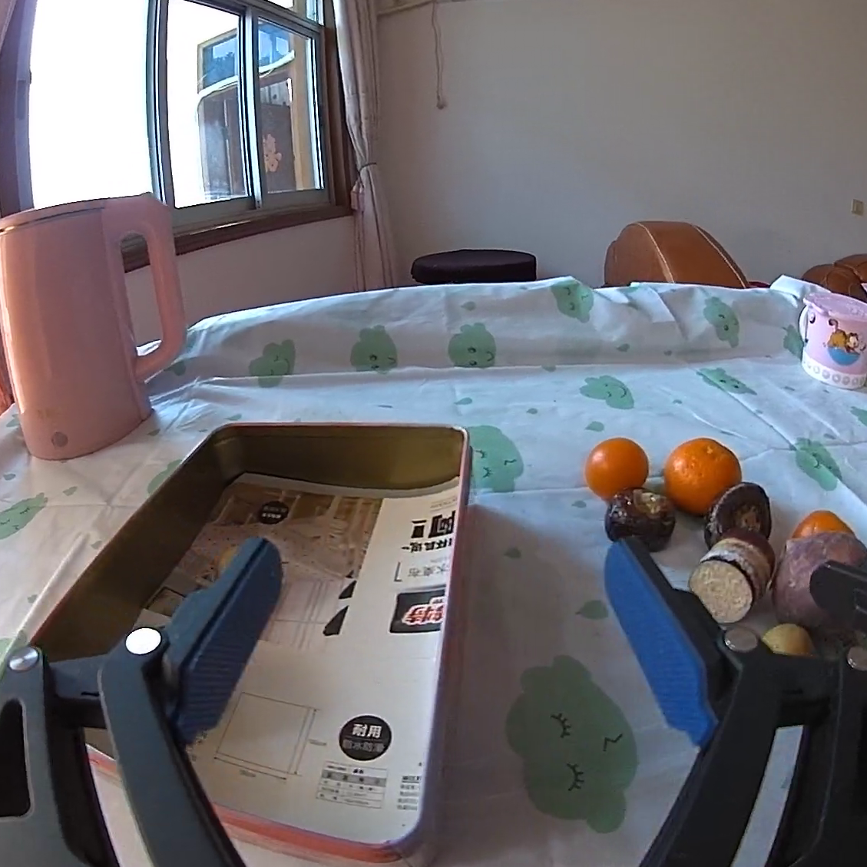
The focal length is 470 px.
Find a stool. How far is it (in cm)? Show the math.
Pixel: (455, 265)
Endpoints: (411, 268), (536, 264)
Span in pixels = sqrt((536 - 411)^2 + (268 - 264)^2) = 125 px
True span ≈ 56.8 cm
Distance = focal length * true span / span in pixels = 470 * 56.8 / 125 = 213.6 cm
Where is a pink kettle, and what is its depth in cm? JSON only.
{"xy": [76, 365], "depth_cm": 30.3}
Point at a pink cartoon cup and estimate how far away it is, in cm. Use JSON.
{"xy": [839, 327], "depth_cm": 34.1}
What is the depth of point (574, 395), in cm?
37.3
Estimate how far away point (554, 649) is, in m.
0.17
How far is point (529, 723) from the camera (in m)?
0.14
